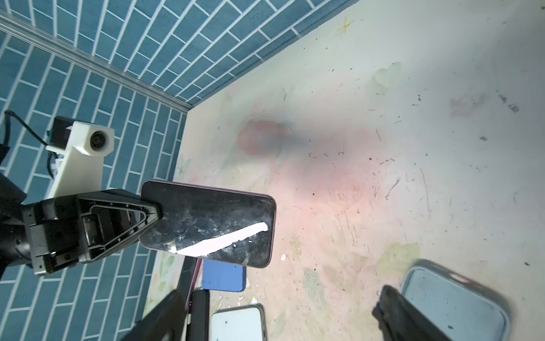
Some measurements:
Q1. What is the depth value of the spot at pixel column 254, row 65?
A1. From where the picture was taken, the spot at pixel column 254, row 65 is about 22.7 inches away.

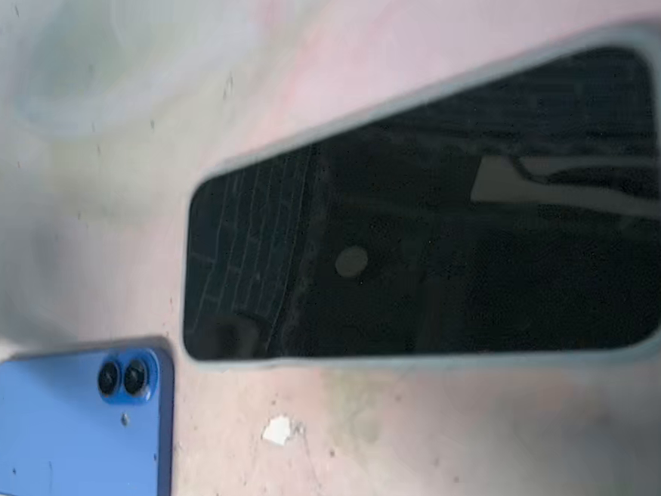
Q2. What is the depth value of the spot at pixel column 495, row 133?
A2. From where the picture was taken, the spot at pixel column 495, row 133 is about 6.1 inches away.

